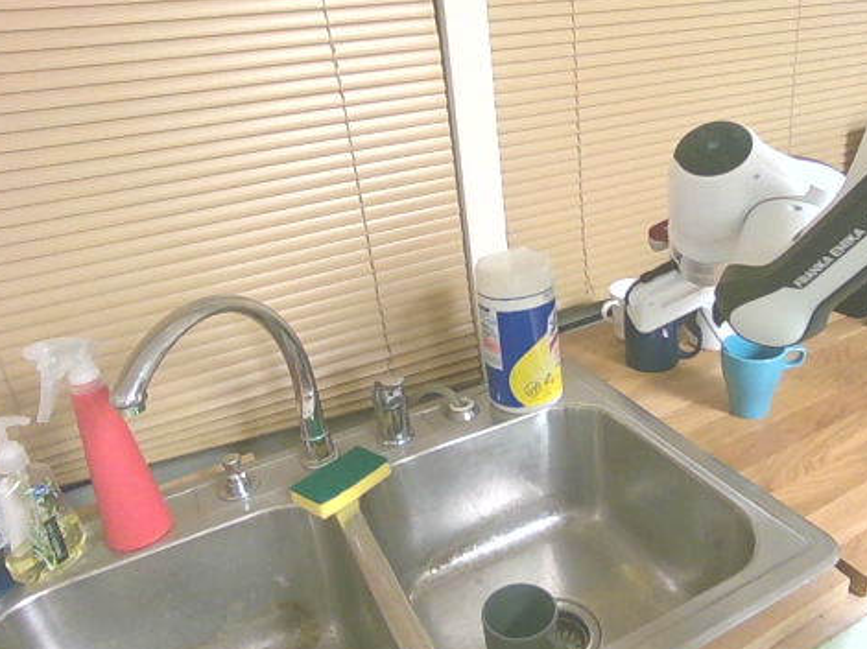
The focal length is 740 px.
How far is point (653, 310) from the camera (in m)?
0.822
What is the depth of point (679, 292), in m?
0.814
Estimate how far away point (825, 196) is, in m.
0.652
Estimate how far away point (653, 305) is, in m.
0.812
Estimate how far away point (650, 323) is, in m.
0.843
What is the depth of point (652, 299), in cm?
80.2
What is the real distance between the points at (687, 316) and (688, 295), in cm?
5.9
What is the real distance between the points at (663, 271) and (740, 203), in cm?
14.0
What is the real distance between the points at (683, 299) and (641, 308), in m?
0.055
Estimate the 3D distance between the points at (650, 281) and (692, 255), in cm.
6.4
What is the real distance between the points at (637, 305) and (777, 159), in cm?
22.9
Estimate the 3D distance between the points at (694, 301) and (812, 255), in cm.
28.3
